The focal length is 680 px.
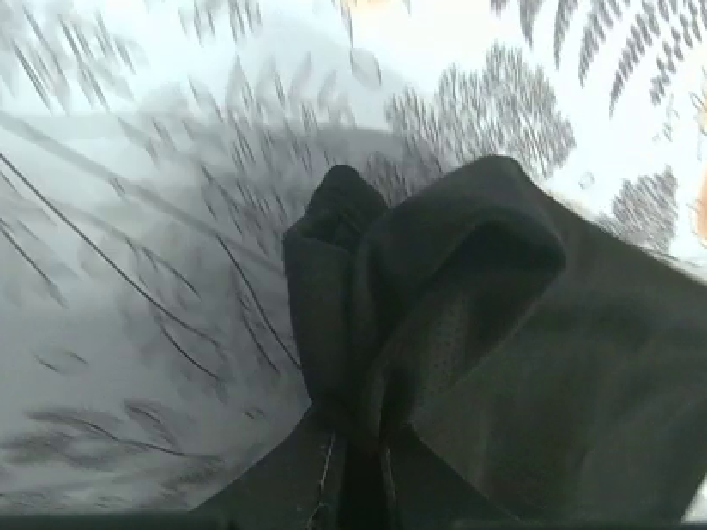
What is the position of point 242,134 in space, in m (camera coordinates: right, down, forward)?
(-0.023, -0.027, 0.142)

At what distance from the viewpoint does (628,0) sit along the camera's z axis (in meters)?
0.20

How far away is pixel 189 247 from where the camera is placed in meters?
0.14

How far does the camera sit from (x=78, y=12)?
4.69 inches

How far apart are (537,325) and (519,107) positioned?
0.07 metres

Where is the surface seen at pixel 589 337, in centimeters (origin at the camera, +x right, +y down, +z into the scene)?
(8.3, 2.5, 23.3)

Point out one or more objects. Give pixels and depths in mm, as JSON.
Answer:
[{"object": "black t-shirt", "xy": [568, 366], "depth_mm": 231}, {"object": "leaf-patterned cloth", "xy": [36, 247], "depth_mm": 124}]

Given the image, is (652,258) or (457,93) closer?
(457,93)

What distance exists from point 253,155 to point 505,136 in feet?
0.25

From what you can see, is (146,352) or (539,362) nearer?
(146,352)

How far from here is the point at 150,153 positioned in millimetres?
132

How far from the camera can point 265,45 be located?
140 mm

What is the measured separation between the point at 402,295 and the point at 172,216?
0.162 feet

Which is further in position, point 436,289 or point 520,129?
point 520,129

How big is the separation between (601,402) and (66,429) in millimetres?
190

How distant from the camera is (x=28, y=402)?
130mm

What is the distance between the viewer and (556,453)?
0.24m

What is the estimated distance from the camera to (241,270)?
0.15 metres
